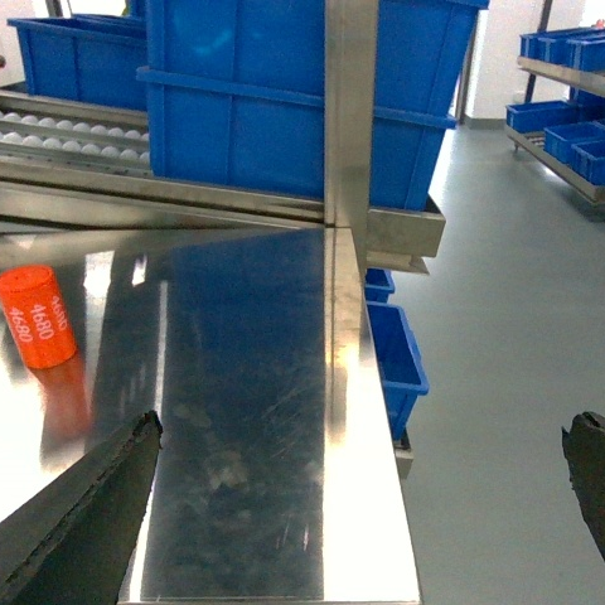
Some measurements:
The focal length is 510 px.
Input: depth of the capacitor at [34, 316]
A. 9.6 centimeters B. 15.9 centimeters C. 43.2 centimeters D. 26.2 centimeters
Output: C
